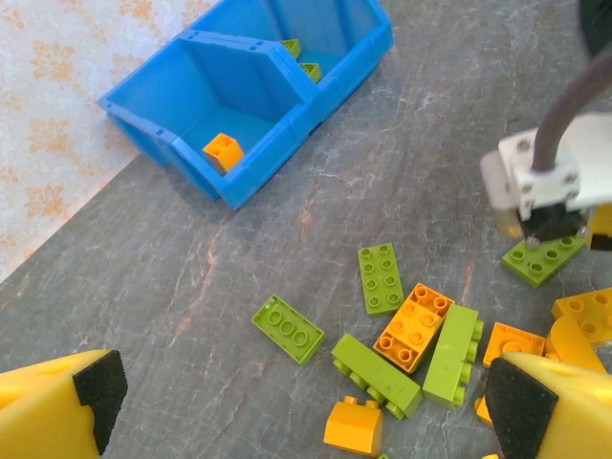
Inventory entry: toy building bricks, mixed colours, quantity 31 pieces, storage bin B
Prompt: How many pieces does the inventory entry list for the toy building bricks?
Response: The entry lists 31 pieces.

Prompt: What's the distance from my viewpoint to the spot at (160, 209)?
Response: 49.3 cm.

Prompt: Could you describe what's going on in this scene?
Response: Green and orange toy building bricks are scattered over a dark grey, veined surface. A blue divided bin near the top holds a few more bricks. Yellow gripper fingers reach in from the bottom corners, and part of another device, blurry and white, shows at the right.

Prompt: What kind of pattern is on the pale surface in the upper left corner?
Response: Orange floral motifs

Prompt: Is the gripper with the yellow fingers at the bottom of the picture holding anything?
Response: No, nothing between its fingers

